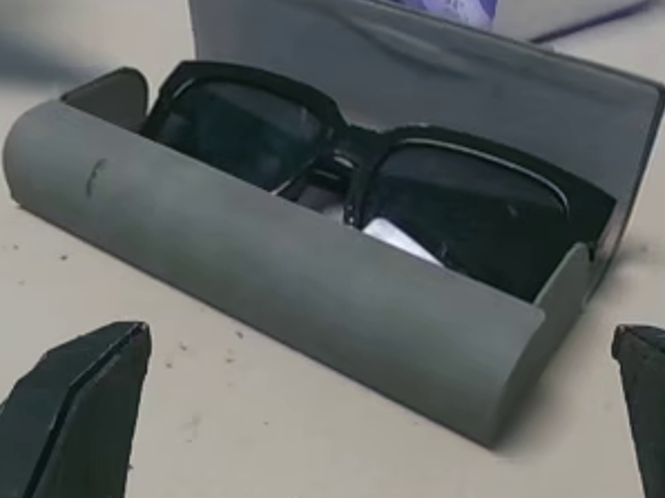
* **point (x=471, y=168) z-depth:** 9 inches
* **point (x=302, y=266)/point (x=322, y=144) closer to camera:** point (x=302, y=266)
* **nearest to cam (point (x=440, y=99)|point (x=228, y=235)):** point (x=228, y=235)
